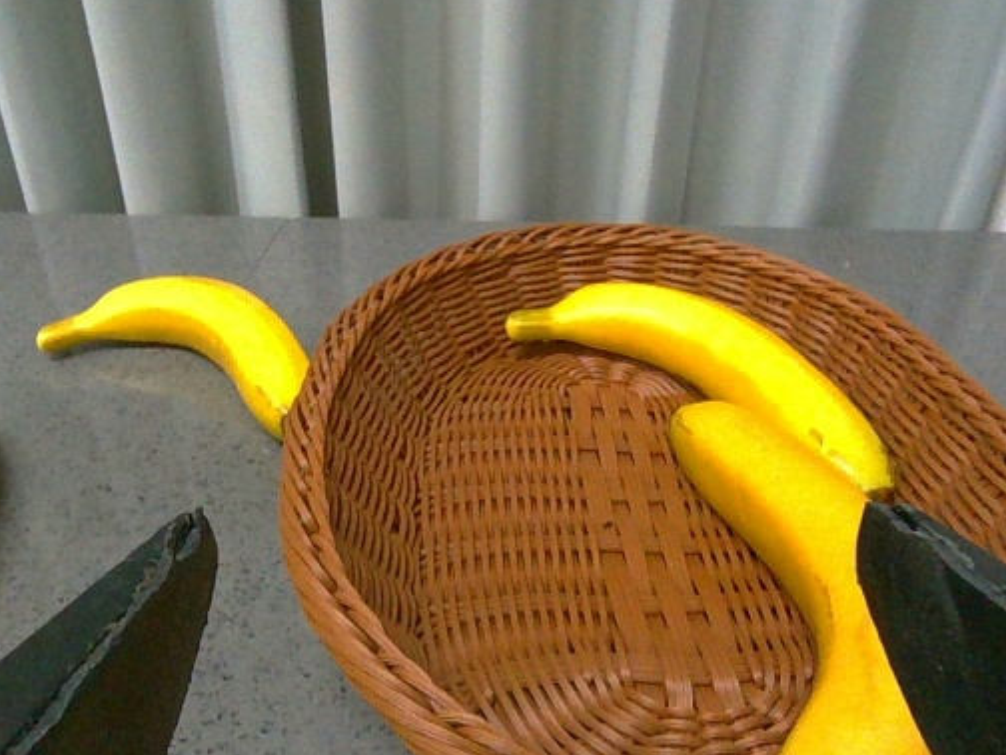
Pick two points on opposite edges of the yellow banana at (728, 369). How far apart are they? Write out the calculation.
Physical size ≈ 16.1 cm
Opposite edges: (564, 298), (875, 433)
Apparent size = √((875 - 564)² + (433 - 298)²) = 339 px
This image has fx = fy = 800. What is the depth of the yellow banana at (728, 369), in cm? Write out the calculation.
Depth = focal length × physical size / apparent size = 800 × 16.1 / 339 = 38.0 cm
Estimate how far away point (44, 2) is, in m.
0.585
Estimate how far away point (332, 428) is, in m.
0.289
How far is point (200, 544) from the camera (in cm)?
9.8
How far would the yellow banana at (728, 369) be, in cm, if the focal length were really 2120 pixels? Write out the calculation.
Depth = focal length × physical size / apparent size = 2120 × 16.1 / 339 = 100.7 cm
